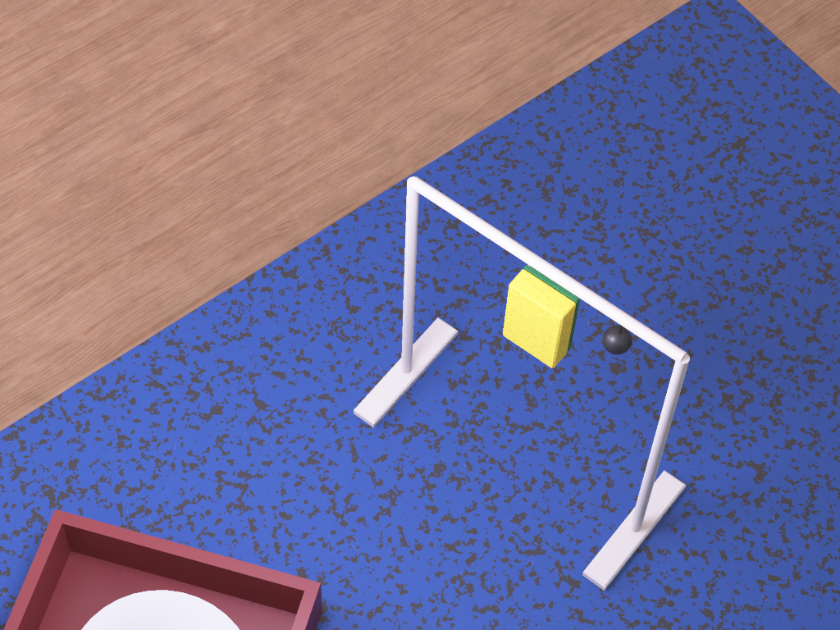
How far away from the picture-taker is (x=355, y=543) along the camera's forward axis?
7.073 feet

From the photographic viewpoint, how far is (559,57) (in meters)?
3.356

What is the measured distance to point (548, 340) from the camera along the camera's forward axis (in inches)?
75.49

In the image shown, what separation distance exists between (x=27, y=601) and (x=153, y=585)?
150 millimetres

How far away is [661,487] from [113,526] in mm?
612

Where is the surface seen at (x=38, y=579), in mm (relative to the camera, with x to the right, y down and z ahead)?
(-402, 279, 2045)

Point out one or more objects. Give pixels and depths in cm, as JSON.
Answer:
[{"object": "sponge", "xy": [540, 316], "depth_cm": 189.3}]

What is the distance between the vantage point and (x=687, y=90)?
2.495 meters

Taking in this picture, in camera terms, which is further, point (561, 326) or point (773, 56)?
point (773, 56)

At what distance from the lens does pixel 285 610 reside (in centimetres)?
210.8

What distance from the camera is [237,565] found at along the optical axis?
2.058m

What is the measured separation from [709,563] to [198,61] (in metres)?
1.546

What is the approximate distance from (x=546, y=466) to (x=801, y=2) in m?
1.519

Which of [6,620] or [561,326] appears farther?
[6,620]

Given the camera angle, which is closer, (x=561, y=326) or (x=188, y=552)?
(x=561, y=326)

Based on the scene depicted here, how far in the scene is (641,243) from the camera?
237.1 centimetres

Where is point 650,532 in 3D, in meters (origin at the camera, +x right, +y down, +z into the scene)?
(0.258, 0.244, 2.169)

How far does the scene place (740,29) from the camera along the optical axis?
2.549 meters
